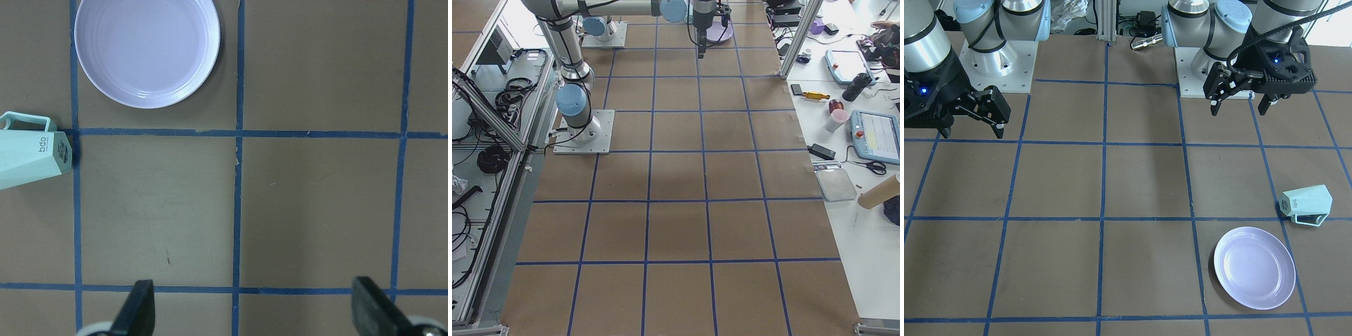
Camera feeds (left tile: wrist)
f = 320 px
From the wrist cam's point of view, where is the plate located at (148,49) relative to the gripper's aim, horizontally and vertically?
left 12.7 centimetres, up 19.4 centimetres

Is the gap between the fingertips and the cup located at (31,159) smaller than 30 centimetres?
no

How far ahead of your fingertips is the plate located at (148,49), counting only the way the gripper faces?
roughly 32.8 centimetres

